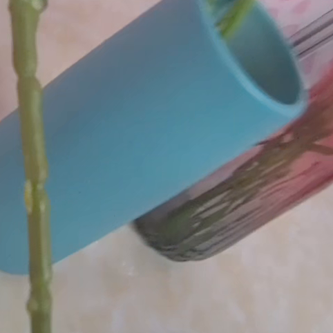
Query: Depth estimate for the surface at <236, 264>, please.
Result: I'd estimate 52.2 centimeters.
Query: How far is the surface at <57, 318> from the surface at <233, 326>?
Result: Close to 19.7 centimeters.
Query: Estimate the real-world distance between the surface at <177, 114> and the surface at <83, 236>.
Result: Around 10.8 centimeters, point to point.
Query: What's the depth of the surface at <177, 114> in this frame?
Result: Around 20.1 centimeters.
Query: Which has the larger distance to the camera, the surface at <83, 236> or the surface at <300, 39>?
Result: Looks like the surface at <300, 39>.
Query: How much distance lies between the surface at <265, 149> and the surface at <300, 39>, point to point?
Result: Estimated: 59.5 centimeters.
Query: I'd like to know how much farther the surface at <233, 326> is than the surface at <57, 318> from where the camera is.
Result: Roughly 14.1 centimeters farther from the camera.
